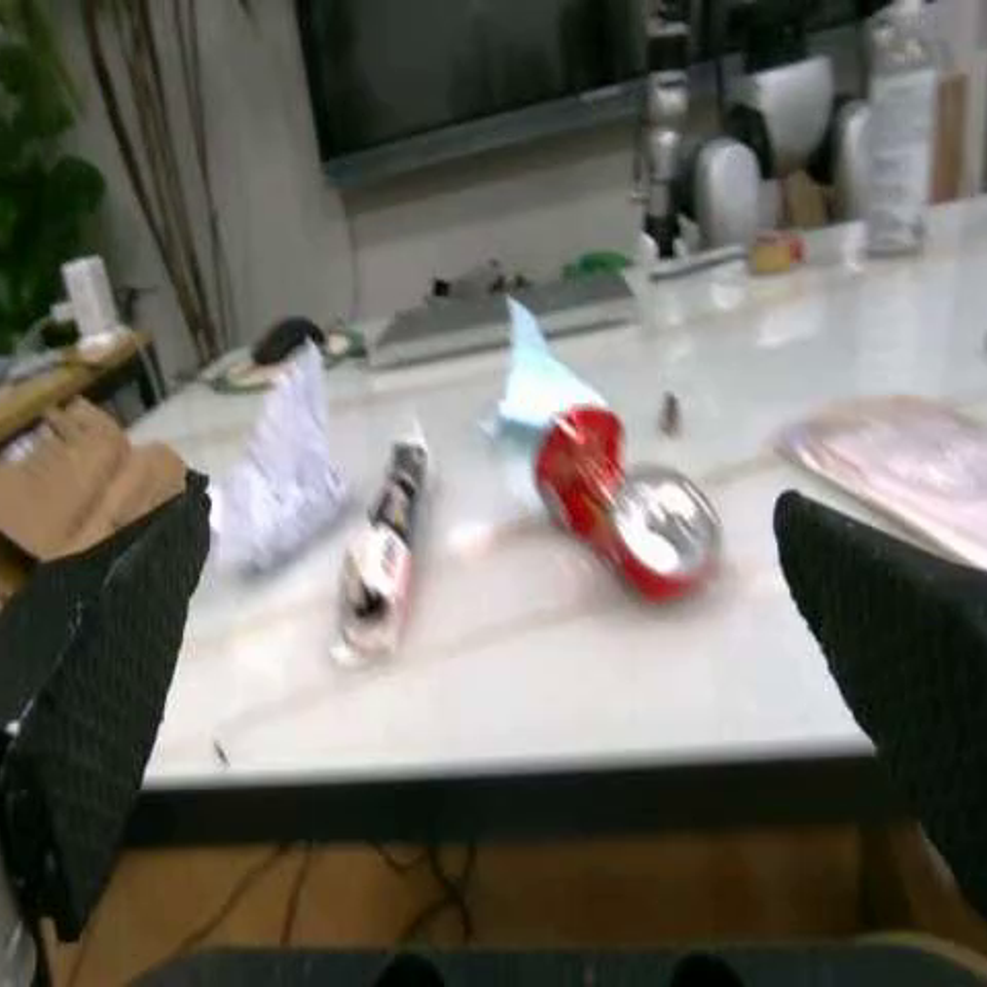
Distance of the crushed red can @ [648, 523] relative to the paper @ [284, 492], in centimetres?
24.1 centimetres.
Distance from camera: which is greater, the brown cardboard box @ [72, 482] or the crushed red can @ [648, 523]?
The brown cardboard box.
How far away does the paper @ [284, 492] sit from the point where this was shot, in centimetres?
44.9 centimetres.
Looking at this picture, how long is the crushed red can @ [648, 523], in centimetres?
11.1 centimetres.
